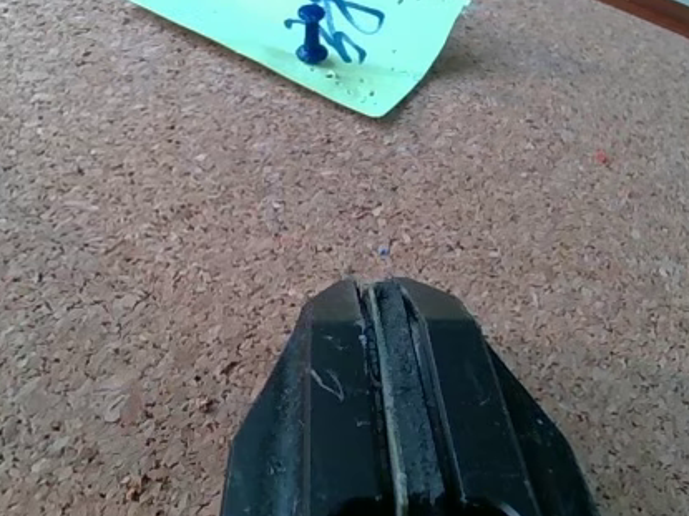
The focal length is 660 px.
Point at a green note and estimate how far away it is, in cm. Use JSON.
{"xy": [386, 25], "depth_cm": 17.7}
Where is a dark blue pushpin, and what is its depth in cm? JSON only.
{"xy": [311, 50], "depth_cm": 16.1}
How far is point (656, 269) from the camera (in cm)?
13.4
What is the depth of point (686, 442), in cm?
10.8
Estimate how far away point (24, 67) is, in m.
0.143
